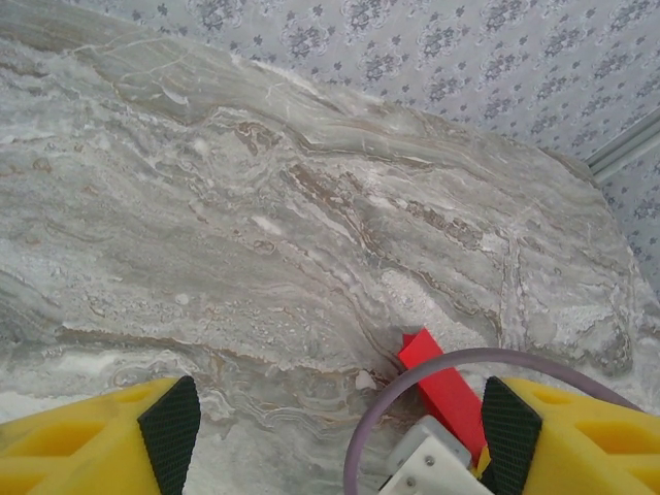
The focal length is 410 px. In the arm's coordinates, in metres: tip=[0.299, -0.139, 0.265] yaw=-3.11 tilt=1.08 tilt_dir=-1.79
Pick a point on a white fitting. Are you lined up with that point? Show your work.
White fitting: pixel (437, 469)
Going straight down, the gripper lands at: (189, 474)
Error right in the image ≈ 0.133 m
Error up in the image ≈ 0.002 m
Image right, in the arm's axes = (cos(yaw), sin(yaw)) = (cos(-3.11), sin(-3.11)) = (-1.000, -0.032)
Image up, in the arm's axes = (-sin(yaw), cos(yaw)) = (0.032, -1.000)
Move = error right * image right + error up * image up = 0.133 * (-1.000, -0.032) + 0.002 * (0.032, -1.000) = (-0.133, -0.006) m
Goal = tip + move = (0.299, -0.139) + (-0.133, -0.006) = (0.166, -0.145) m
Length of the move = sqrt((-0.133)^2 + (-0.006)^2) = 0.133 m
Lined up (within 0.02 m)? 0.133 >= 0.02, so no
